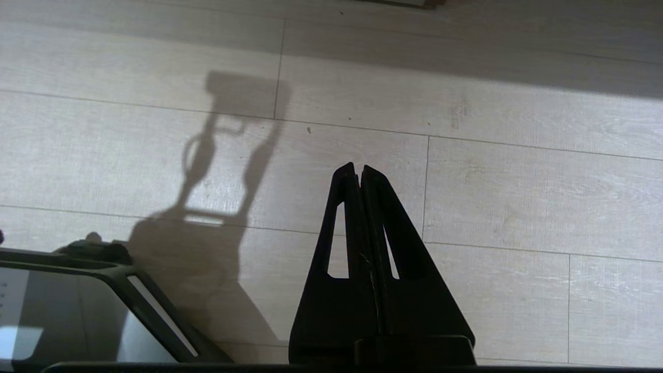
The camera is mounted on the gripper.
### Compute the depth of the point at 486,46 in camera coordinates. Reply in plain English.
Close to 656 millimetres.

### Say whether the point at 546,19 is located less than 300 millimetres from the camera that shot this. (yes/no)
no

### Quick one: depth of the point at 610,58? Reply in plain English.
About 671 millimetres.

